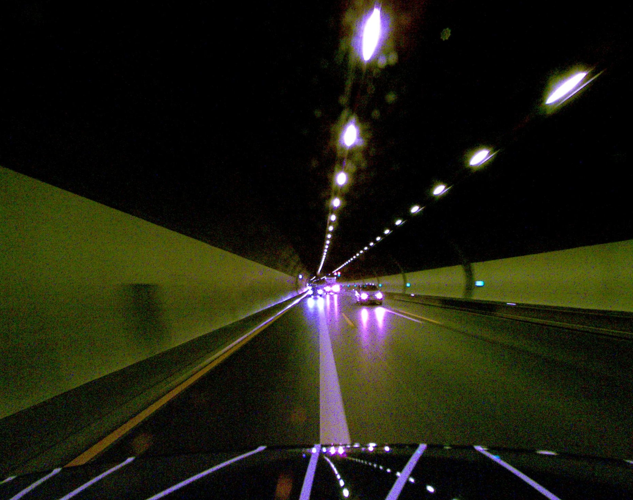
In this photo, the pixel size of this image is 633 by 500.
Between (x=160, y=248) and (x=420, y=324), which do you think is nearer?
(x=160, y=248)

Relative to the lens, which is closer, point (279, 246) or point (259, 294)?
point (259, 294)

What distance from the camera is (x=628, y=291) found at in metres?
12.8

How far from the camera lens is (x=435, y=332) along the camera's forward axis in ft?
33.4

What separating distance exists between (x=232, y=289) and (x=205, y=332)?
4.35 meters

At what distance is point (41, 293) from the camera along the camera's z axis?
4453mm

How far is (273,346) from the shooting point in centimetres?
854

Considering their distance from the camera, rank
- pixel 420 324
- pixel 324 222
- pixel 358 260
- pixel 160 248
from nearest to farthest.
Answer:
pixel 160 248 → pixel 420 324 → pixel 324 222 → pixel 358 260

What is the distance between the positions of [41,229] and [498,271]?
24490 millimetres

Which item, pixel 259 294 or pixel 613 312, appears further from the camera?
pixel 259 294

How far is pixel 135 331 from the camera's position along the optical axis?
6354 mm

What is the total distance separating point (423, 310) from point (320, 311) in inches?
248

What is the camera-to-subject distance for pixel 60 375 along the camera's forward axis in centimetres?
434

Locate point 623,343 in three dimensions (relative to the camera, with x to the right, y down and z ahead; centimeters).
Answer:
(742, 226, 725)

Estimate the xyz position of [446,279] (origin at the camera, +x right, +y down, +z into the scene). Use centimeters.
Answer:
(1315, 311, 3135)

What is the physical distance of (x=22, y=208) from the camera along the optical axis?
4224 millimetres

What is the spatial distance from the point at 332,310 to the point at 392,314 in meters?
4.83

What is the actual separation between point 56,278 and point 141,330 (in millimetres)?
2257

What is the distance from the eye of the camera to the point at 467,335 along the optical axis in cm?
963

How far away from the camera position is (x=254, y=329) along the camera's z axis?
11.5 m

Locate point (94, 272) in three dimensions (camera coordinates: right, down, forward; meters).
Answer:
(-3.93, 0.42, 5.54)

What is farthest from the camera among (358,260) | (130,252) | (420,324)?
(358,260)

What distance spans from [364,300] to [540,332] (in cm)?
1505
